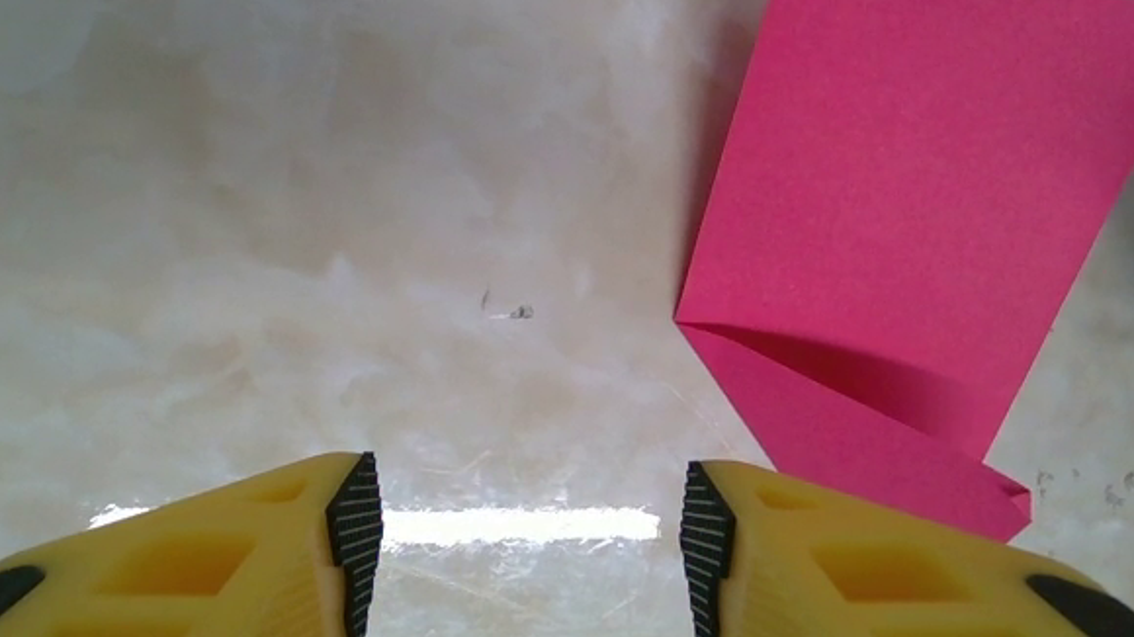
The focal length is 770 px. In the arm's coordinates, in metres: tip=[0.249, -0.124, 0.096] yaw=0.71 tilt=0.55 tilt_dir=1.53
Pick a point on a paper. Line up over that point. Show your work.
Paper: pixel (912, 167)
Where the gripper would land: (385, 343)
Gap right in the picture ≈ 0.119 m
Gap up in the picture ≈ 0.040 m
Picture right, in the arm's axes = (cos(yaw), sin(yaw)) = (cos(0.71), sin(0.71)) = (0.758, 0.652)
Picture up, in the arm's axes = (-sin(yaw), cos(yaw)) = (-0.652, 0.758)
Move = gap right · picture right + gap up · picture up = 0.119 · (0.758, 0.652) + 0.040 · (-0.652, 0.758) = (0.064, 0.108) m
New position = tip + move = (0.249, -0.124) + (0.064, 0.108) = (0.313, -0.016) m
Length of the move = √(0.064² + 0.108²) = 0.126 m
Lined up before moving (within 0.02 m)? 0.126 ≥ 0.02, so no
